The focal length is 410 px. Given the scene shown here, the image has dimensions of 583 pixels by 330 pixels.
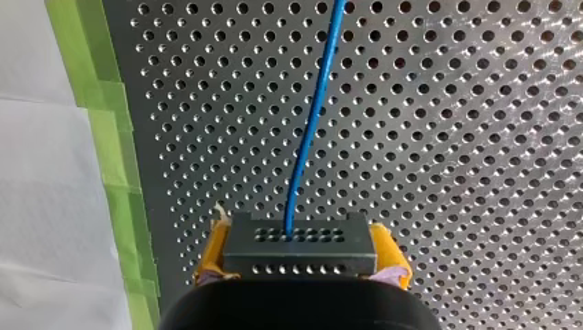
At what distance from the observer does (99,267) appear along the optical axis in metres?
0.486

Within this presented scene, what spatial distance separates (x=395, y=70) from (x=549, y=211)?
0.614ft

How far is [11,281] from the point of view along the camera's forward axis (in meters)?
0.546

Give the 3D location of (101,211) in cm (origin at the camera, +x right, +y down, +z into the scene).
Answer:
(-20.3, 3.6, 44.0)

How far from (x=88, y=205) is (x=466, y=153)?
377 mm

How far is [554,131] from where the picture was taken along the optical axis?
32.8cm

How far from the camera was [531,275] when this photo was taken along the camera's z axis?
40.2 cm

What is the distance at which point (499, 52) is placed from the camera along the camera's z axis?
30.7 centimetres

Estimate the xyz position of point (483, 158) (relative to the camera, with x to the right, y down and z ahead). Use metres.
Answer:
(0.159, -0.015, 0.347)

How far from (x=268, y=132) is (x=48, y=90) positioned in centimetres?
20.4

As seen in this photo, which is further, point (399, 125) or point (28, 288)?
point (28, 288)

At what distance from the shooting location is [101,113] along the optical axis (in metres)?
0.380

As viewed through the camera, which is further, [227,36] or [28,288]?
[28,288]

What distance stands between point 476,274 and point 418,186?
116mm

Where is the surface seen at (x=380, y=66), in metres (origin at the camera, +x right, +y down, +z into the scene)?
(0.068, -0.086, 0.322)

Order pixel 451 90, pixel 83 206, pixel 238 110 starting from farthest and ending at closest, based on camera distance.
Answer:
1. pixel 83 206
2. pixel 238 110
3. pixel 451 90

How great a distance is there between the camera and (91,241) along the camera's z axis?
46.7cm

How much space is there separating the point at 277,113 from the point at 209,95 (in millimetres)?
60

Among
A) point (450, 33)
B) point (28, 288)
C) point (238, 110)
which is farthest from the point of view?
point (28, 288)

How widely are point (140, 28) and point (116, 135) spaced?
10.7 cm

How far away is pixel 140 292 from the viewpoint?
49.4cm

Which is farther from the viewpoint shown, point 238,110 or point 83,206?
point 83,206

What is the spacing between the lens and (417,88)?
1.072 ft
